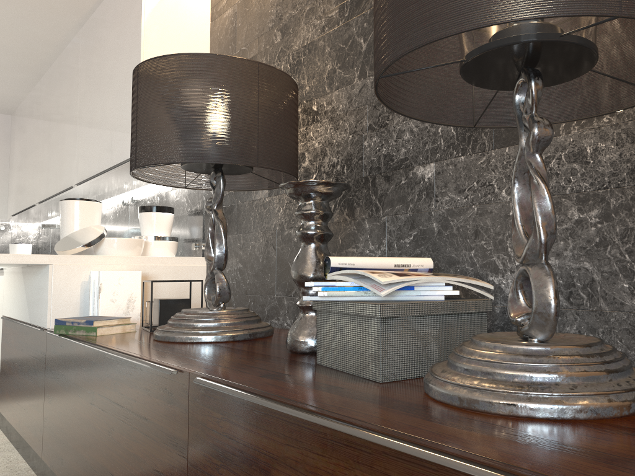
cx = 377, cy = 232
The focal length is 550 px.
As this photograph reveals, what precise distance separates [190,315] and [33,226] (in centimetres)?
490

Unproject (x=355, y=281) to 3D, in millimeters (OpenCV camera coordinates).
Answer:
(-50, 110, 1232)

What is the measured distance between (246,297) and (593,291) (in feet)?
5.36

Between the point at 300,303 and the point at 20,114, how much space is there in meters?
4.82

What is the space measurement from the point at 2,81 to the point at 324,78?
12.3ft

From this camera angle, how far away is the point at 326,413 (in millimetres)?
860

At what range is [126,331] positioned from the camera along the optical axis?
6.96 ft

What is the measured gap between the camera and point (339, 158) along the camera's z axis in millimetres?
2010

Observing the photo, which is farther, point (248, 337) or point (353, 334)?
point (248, 337)

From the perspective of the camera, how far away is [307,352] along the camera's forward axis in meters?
1.50

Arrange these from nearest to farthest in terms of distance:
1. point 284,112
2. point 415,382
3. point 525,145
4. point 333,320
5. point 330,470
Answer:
point 330,470, point 525,145, point 415,382, point 333,320, point 284,112

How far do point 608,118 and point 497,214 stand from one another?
0.37 meters

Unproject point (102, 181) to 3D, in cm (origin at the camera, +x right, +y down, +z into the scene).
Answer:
(-163, -30, 323)

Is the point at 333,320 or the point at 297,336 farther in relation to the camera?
the point at 297,336

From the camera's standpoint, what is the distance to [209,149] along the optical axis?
173cm

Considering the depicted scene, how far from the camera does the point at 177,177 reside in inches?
87.2

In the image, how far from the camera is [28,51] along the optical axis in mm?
3868

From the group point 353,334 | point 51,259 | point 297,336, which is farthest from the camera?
point 51,259

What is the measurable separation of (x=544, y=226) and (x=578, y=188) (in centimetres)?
40

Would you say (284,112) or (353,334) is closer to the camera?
(353,334)

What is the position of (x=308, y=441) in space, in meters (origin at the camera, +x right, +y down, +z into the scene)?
(-0.11, 0.34, 0.89)

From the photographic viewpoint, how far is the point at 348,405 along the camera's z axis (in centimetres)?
91

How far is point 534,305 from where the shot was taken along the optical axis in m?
0.97
